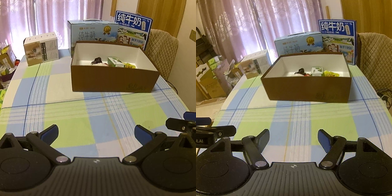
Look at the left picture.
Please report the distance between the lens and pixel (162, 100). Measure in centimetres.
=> Estimated at 45.8 cm.
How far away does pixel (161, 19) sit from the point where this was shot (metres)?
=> Maybe 0.662 m.
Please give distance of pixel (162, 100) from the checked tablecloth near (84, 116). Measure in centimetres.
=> That's roughly 34.2 cm.
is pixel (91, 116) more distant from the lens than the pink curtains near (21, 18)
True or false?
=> False.
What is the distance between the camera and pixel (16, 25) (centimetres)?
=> Maybe 99.5 cm.
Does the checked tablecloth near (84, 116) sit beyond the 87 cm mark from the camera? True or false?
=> False.
